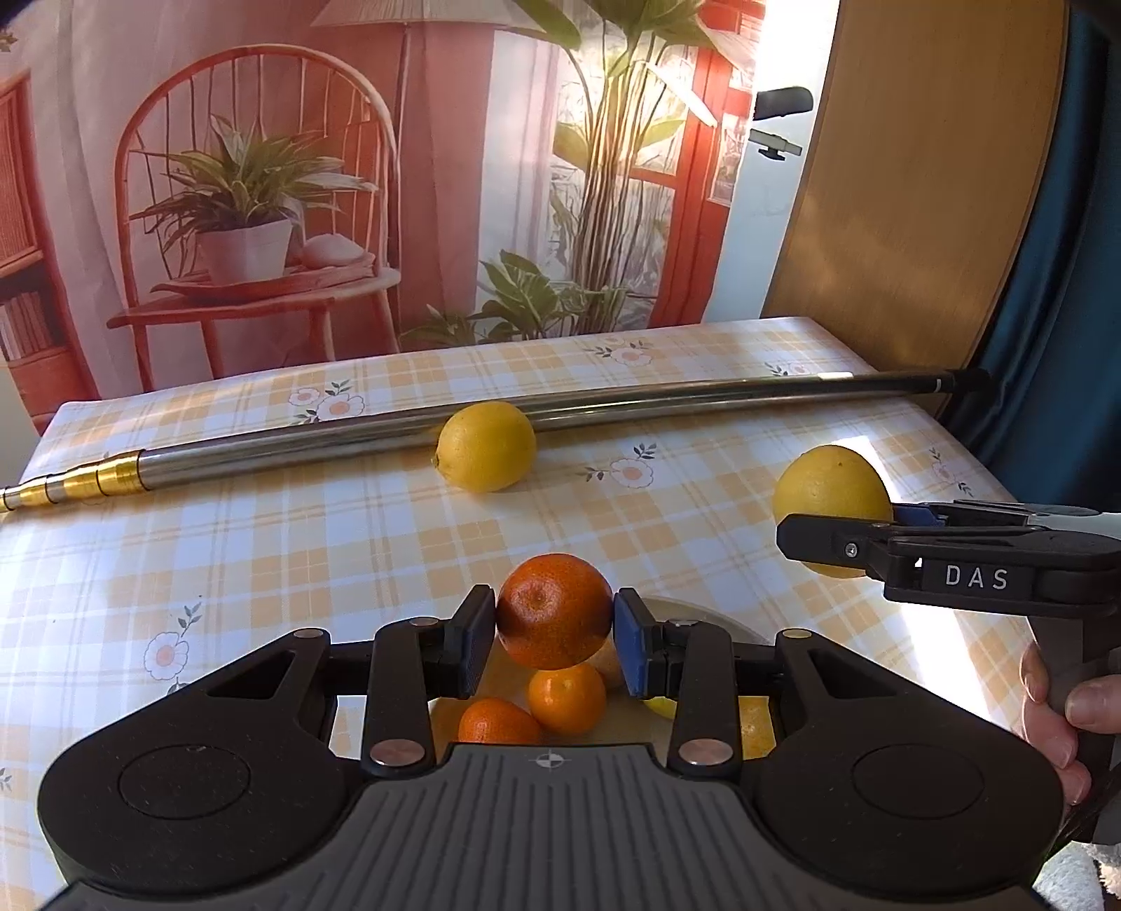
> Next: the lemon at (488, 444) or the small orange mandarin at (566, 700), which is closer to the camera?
small orange mandarin
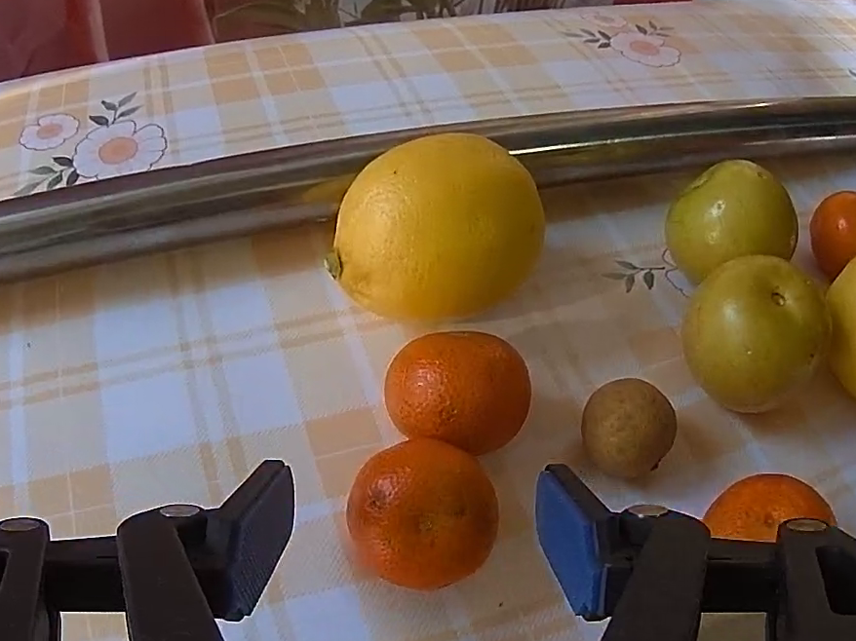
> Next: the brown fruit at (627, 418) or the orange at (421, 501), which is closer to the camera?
orange
